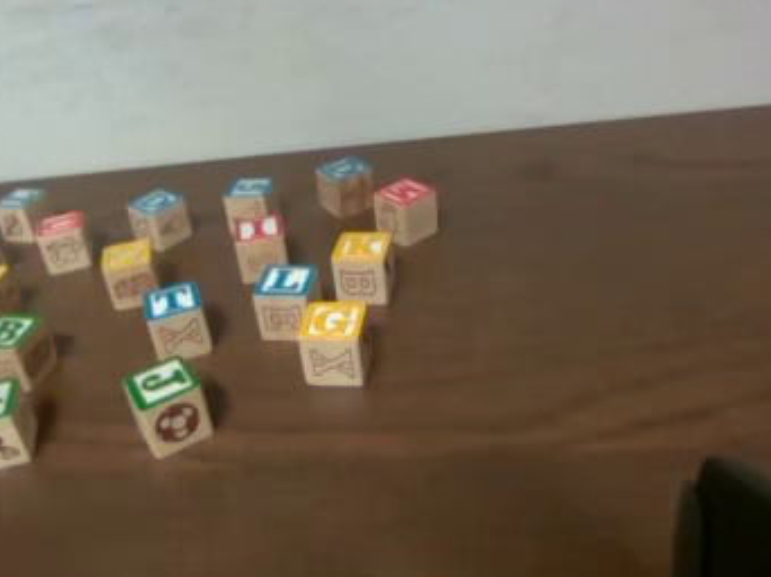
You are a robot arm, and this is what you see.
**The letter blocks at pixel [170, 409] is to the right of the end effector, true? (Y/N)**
N

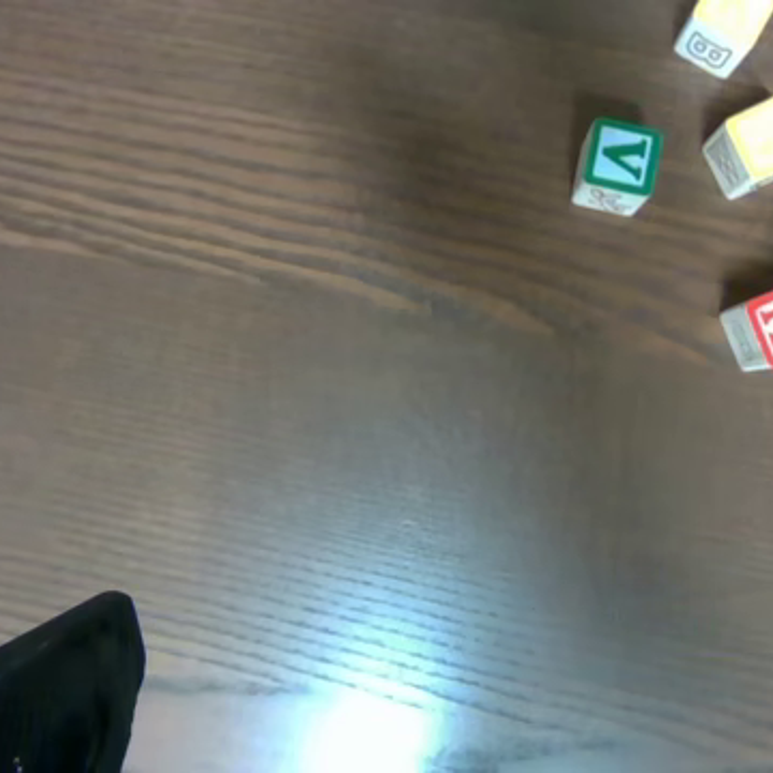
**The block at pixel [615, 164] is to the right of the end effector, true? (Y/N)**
Y

